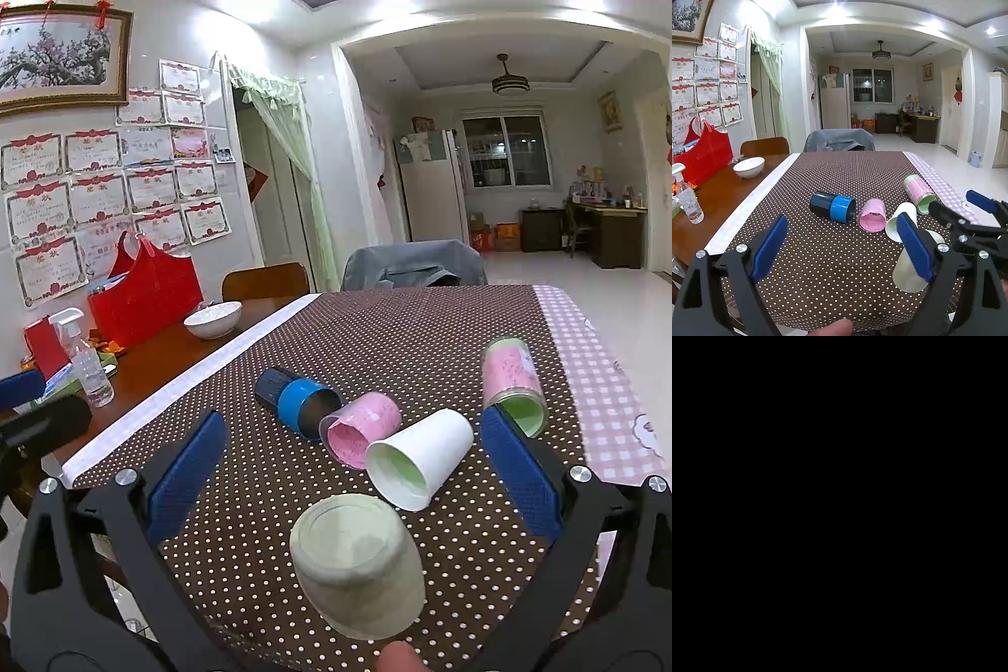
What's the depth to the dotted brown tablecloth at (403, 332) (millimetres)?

606

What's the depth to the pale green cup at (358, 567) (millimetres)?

121

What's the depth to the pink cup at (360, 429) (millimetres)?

292

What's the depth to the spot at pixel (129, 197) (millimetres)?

1005

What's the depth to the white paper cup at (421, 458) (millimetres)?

233

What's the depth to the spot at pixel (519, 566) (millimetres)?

165

